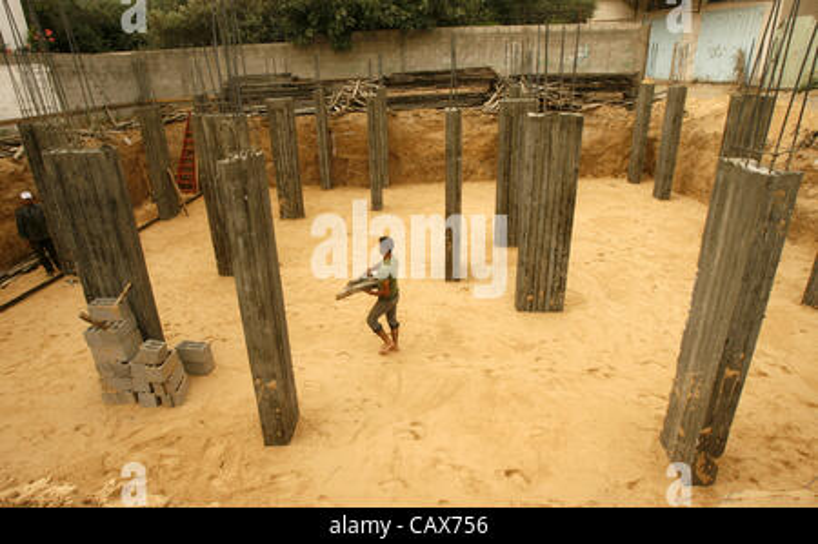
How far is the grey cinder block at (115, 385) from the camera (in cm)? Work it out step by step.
Edges: (100, 384), (131, 384)
Physical size ≈ 31.4 cm
Size in pixels = 131 − 100 = 31 px
Focal length ≈ 450 px
Distance from the camera = focal length × physical size / size in pixels = 450 × 31.4 / 31 = 455.8 cm
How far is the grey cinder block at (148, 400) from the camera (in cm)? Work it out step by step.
Edges: (137, 399), (159, 400)
Physical size ≈ 22.2 cm
Size in pixels = √((159 − 137)² + (400 − 399)²) = 22 px
Distance from the camera = focal length × physical size / size in pixels = 450 × 22.2 / 22 = 454.1 cm
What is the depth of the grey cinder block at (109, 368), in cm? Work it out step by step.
Edges: (94, 367), (129, 367)
Physical size ≈ 34.6 cm
Size in pixels = 129 − 94 = 35 px
Distance from the camera = focal length × physical size / size in pixels = 450 × 34.6 / 35 = 444.9 cm
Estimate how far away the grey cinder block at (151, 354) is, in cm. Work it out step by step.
Edges: (137, 353), (169, 353)
Physical size ≈ 31.1 cm
Size in pixels = 169 − 137 = 32 px
Distance from the camera = focal length × physical size / size in pixels = 450 × 31.1 / 32 = 437.3 cm
